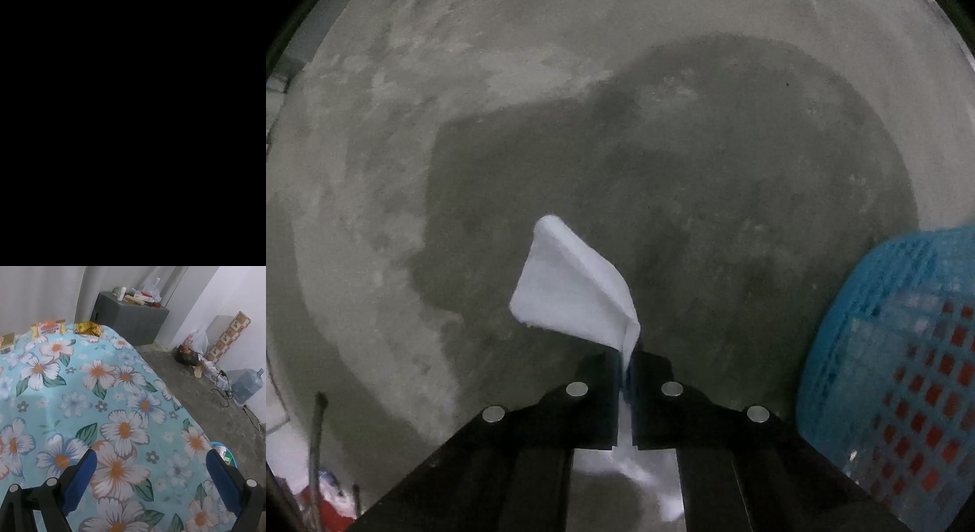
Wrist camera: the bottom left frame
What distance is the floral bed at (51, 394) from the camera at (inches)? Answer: approximately 7.5 inches
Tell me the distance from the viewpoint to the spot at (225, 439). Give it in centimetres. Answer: approximately 94.4 centimetres
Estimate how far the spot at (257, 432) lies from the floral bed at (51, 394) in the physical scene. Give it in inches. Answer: approximately 70.5 inches
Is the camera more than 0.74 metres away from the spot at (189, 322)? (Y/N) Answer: Y
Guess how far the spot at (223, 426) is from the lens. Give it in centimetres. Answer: approximately 102.8 centimetres
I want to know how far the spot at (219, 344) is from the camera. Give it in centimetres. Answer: approximately 133.7 centimetres
